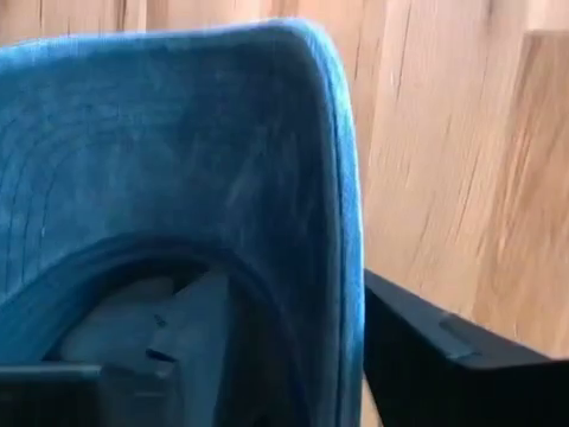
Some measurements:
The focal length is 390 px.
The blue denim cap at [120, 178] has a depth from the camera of 13.4 centimeters.
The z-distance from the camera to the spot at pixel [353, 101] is 14.3 centimeters.
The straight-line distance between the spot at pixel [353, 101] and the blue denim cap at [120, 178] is 8.9 centimeters.
